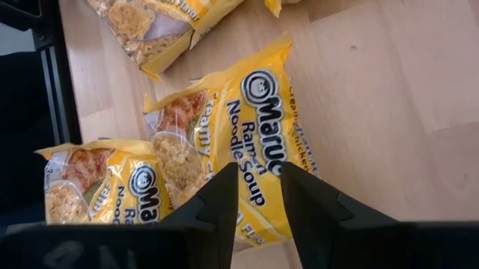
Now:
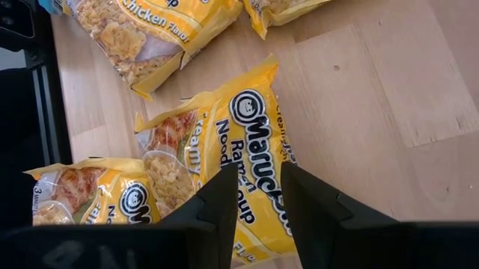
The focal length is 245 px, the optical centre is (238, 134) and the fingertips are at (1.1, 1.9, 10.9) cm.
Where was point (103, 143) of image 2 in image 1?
[112, 123]
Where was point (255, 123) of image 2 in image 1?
[267, 104]
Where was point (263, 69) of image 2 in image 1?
[277, 48]
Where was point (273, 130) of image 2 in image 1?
[285, 112]
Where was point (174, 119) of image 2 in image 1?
[183, 100]
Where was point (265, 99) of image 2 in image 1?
[278, 80]
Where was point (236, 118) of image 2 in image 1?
[248, 99]
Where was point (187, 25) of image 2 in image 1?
[197, 1]
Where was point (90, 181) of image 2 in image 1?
[99, 162]
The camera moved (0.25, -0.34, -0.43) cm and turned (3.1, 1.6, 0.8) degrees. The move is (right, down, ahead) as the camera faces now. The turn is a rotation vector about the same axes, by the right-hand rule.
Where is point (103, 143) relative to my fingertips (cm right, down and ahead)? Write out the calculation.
In image 1: (112, 123)
Lens distortion: small
Corrected for the turn = (112, 123) rotated by (-3.1, -1.6, -0.8) degrees = (103, 138)
Shift in y = 138 - 143 = -5 px, too small to triangulate
Estimated depth ≈ 23.0 cm
Right of the camera = (x - centre x) × depth / focal length = (103 - 238) × 23.0 / 245 = -12.7 cm
Down from the camera = (y - centre y) × depth / focal length = (143 - 134) × 23.0 / 245 = 0.8 cm
Offset = (right, down, depth) - fingertips = (-12.7, 0.8, 23.0) - (1.1, 1.9, 10.9) = (-13.8, -1.1, 12.1) cm
Between the fingers? no
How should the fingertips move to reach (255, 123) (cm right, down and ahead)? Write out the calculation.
In image 1: (267, 104)
Lens distortion: small
Corrected for the turn = (267, 104) rotated by (-3.1, -1.6, -0.8) degrees = (260, 117)
Shift in y = 117 - 123 = -6 px, too small to triangulate
Estimated depth ≈ 15.6 cm
Right of the camera = (x - centre x) × depth / focal length = (255 - 238) × 15.6 / 245 = 1.1 cm
Down from the camera = (y - centre y) × depth / focal length = (123 - 134) × 15.6 / 245 = -0.7 cm
Offset = (right, down, depth) - fingertips = (1.1, -0.7, 15.6) - (1.1, 1.9, 10.9) = (0.0, -2.6, 4.7) cm
Between the fingers? no
